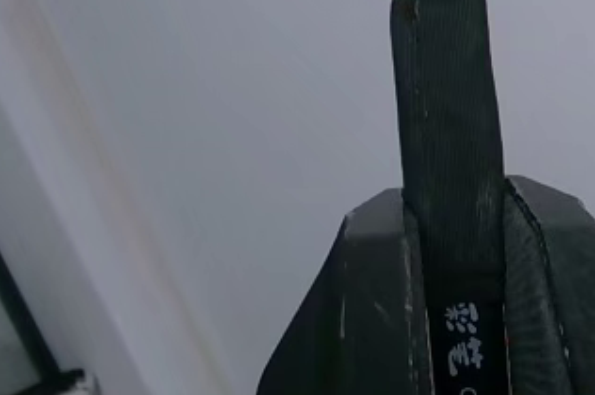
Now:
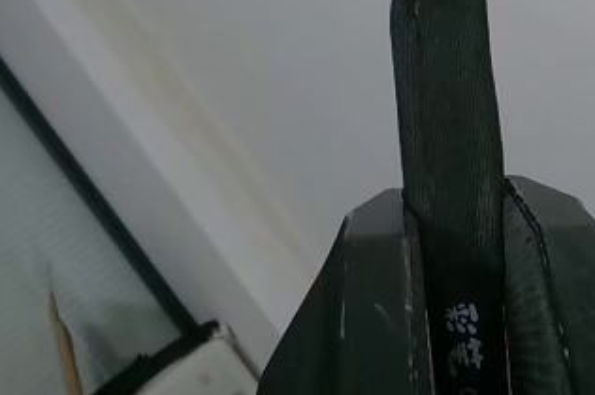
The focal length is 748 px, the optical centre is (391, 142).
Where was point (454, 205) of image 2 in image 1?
on the gripper
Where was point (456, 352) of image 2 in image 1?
moved
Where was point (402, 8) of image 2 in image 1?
on the gripper
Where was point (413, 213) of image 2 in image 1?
on the gripper
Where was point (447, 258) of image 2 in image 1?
on the gripper
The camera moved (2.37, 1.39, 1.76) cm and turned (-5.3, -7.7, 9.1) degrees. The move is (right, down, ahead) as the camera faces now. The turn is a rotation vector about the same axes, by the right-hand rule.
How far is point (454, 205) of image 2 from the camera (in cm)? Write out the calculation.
Match in image 1: it moves with the camera, so can't triangulate
Estimated depth ~ 8.8 cm
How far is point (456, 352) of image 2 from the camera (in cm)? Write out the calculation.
Match in image 1: it moved, so can't triangulate
Estimated depth ~ 8.5 cm
